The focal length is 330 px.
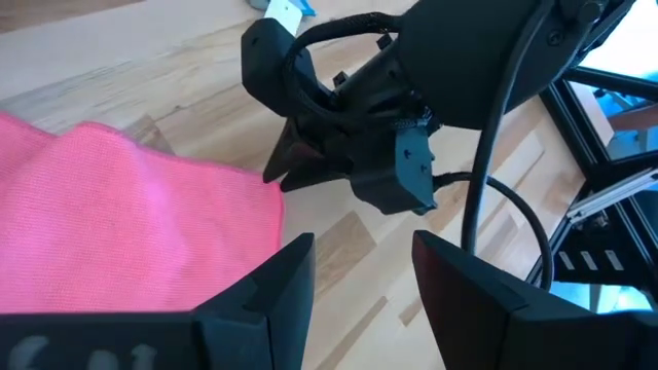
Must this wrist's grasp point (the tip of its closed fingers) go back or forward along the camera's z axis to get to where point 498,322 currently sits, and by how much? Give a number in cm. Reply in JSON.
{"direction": "back", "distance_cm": 4.9}

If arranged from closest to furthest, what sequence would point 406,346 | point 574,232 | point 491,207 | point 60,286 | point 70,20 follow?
point 60,286
point 70,20
point 406,346
point 491,207
point 574,232

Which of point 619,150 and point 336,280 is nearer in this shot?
point 336,280

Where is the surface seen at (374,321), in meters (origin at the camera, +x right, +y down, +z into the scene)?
(0.042, 0.132, 0.331)

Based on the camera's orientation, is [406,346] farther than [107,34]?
Yes

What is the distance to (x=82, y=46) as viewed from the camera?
0.258 metres

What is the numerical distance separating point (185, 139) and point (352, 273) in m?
0.198

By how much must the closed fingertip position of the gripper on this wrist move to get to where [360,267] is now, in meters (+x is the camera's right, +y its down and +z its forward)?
(0.018, 0.061, 0.227)

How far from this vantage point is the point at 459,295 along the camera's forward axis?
2.95 inches

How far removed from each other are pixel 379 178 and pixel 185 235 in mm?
168

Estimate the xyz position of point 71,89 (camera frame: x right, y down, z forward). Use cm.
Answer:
(-19.7, -7.5, 24.8)

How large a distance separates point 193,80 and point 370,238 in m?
0.228

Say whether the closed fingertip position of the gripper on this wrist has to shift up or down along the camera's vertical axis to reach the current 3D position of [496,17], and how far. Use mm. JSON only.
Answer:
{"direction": "up", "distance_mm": 83}

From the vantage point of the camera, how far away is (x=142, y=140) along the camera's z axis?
0.869 feet

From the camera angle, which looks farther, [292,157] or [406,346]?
[406,346]

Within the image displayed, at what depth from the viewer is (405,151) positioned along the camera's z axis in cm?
19.7

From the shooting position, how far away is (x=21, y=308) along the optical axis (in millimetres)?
209

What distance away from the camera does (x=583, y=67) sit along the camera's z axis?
1.686ft

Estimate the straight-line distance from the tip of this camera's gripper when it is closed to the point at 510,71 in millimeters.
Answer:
89

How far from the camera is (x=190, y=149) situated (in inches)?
11.07

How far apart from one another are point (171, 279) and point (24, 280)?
3.39 inches

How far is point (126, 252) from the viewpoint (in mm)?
244

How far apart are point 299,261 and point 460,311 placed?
0.127ft

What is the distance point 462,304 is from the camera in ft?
0.241

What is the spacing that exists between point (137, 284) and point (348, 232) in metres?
0.187

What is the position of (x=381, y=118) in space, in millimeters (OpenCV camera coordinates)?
(30, -42, 202)

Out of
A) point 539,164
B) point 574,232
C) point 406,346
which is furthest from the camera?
point 574,232
